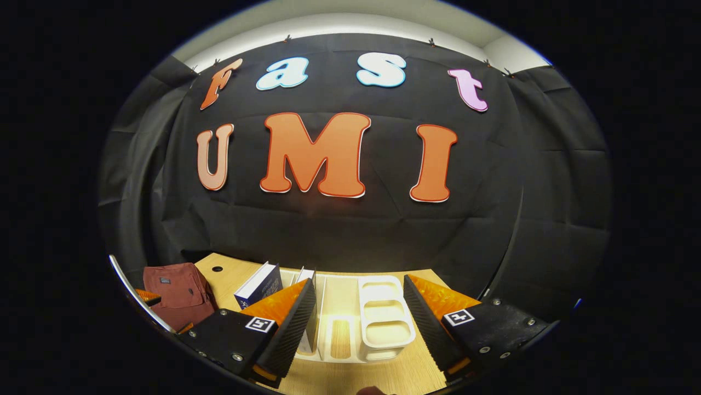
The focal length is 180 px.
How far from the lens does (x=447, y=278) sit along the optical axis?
2.287ft

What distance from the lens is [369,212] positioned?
1.917 feet

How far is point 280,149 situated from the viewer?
52.0 cm

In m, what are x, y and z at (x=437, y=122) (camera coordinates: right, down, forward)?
(0.300, -0.315, 0.498)

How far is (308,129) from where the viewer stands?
505 mm

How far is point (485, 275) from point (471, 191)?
0.593 metres

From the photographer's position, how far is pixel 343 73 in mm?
472

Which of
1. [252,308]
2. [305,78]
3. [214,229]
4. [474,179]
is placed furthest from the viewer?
[214,229]

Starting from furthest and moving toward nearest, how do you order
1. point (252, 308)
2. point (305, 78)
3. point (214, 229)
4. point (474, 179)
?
1. point (214, 229)
2. point (474, 179)
3. point (305, 78)
4. point (252, 308)

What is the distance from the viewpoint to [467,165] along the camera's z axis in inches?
20.89

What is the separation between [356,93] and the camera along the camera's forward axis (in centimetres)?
48.6

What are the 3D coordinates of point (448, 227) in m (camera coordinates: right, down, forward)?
(0.384, 0.115, 0.612)

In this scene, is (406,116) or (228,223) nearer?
(406,116)

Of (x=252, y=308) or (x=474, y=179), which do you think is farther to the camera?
(x=474, y=179)

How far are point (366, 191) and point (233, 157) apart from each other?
51.6 centimetres

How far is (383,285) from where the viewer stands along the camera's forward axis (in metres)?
0.384

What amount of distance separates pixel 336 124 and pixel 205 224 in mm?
801

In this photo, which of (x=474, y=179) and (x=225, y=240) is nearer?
(x=474, y=179)

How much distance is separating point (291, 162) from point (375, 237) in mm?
420

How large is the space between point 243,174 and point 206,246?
565mm

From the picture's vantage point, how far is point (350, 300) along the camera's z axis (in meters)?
0.406

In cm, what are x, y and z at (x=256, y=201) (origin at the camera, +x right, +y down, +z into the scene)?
(-34.8, -0.3, 57.5)

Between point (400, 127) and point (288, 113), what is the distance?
0.375m
